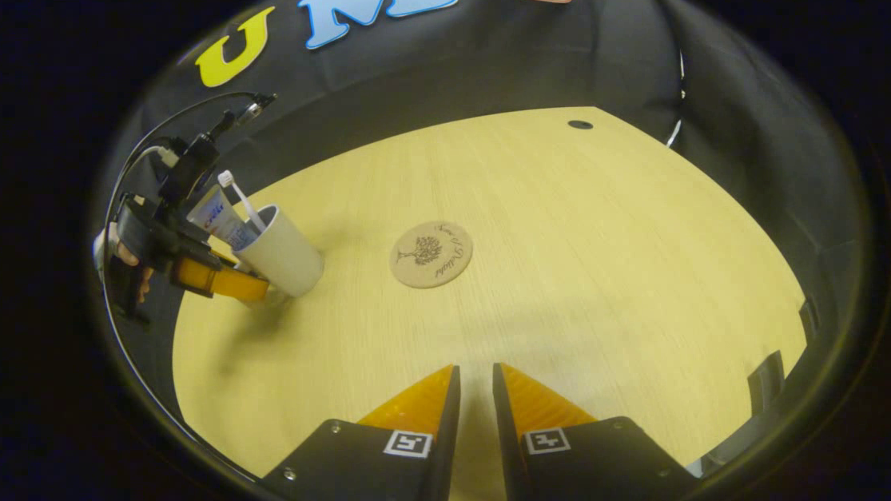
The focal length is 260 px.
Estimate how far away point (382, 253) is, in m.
0.288
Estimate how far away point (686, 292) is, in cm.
19.1
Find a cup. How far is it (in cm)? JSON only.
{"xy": [281, 256], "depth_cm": 22.3}
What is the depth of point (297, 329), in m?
0.238
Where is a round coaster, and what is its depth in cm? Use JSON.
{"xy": [431, 254], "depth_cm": 27.4}
